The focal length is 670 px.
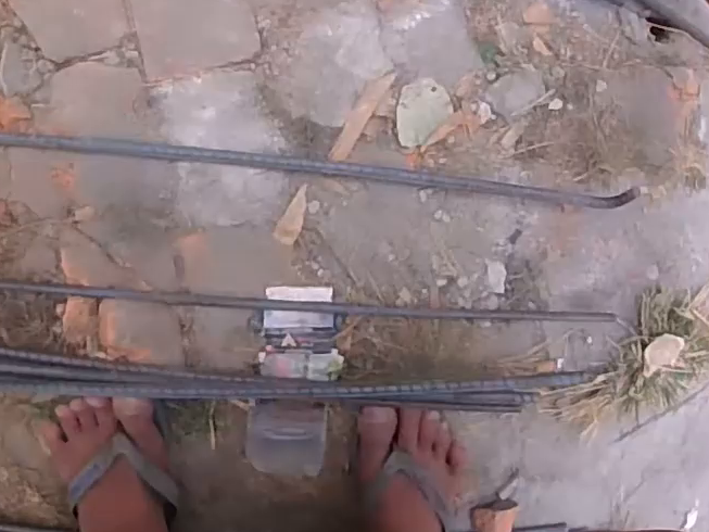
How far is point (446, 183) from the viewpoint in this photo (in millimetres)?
568

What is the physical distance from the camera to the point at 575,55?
0.560m

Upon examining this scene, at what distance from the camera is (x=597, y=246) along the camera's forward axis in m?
0.615

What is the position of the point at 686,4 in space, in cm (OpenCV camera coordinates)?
(33.4, -25.1, 56.4)

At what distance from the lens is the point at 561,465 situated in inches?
26.32

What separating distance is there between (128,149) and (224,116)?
0.083 m

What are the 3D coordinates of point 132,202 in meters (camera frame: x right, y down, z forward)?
(-0.182, -0.052, 0.527)

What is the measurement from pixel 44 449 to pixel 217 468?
0.166 m

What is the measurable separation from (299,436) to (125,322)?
0.187 meters

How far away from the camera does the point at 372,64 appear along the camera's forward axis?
52.9 cm

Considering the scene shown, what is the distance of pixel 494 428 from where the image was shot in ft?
2.111

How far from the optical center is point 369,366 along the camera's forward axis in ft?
1.935

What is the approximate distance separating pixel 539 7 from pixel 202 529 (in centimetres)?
58.4

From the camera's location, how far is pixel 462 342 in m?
0.613

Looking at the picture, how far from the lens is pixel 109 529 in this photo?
502mm

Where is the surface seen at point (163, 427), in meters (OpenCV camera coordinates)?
(-0.169, 0.148, 0.572)
